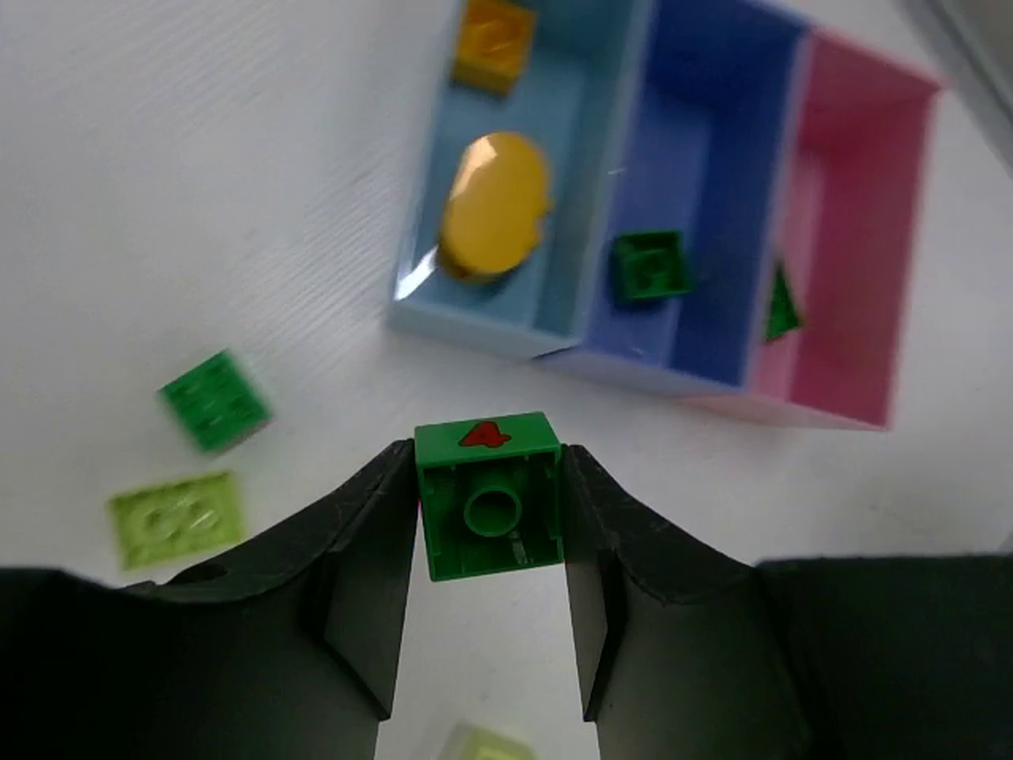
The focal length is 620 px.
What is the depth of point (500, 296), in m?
0.299
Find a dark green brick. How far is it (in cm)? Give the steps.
Position in the image: (486, 471)
Edge pixels: (484, 420), (502, 571)
Span in the image = sqrt((502 - 484)**2 + (571 - 420)**2) = 152 px
Real span ~ 3.4 cm
Distance from the camera = focal length * real span / span in the image = 620 * 3.4 / 152 = 13.9 cm
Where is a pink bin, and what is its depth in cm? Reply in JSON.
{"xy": [852, 181], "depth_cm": 32.3}
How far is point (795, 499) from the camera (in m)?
0.340
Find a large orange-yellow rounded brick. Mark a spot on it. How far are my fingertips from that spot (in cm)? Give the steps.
Where the fingertips would meet: pixel (486, 456), depth ~ 14.9 cm
Large orange-yellow rounded brick: pixel (497, 205), depth ~ 26.6 cm
Ahead = object depth - fingertip depth = 26.6 - 14.9 = 11.7 cm
Right of the fingertips ~ 0.0 cm
Down from the fingertips ~ -9.5 cm
Distance = sqrt(ahead**2 + right**2 + down**2) = sqrt(11.7**2 + 0.0**2 + (-9.5)**2) = 15.1 cm
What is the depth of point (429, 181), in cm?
29.3
